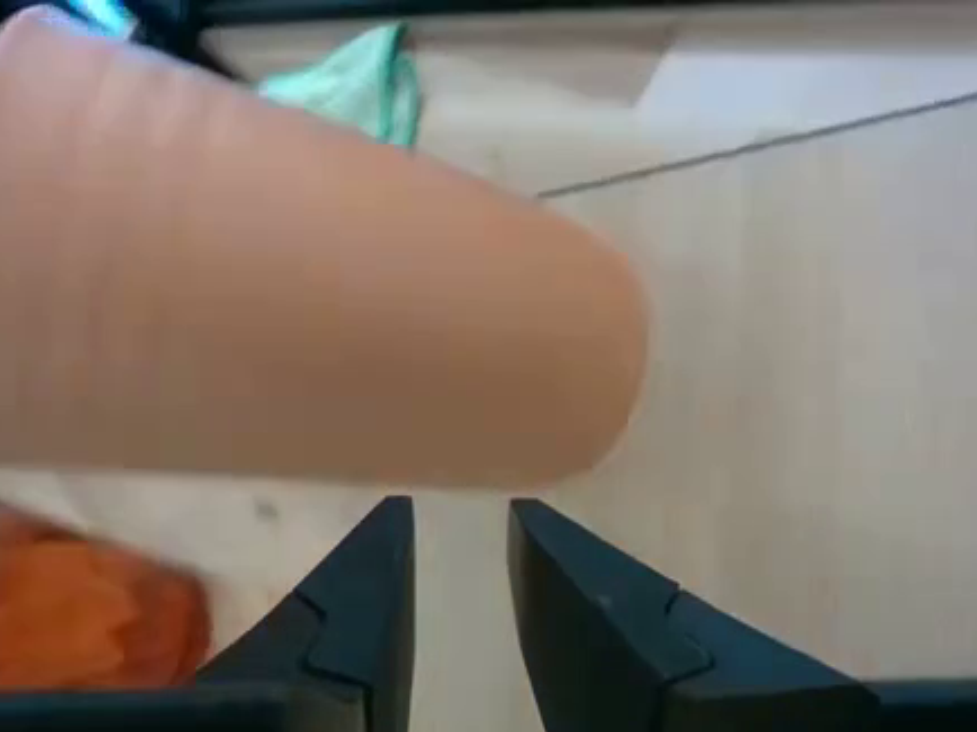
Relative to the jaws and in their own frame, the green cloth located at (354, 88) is 43 mm left, 78 mm up and 358 mm forward.
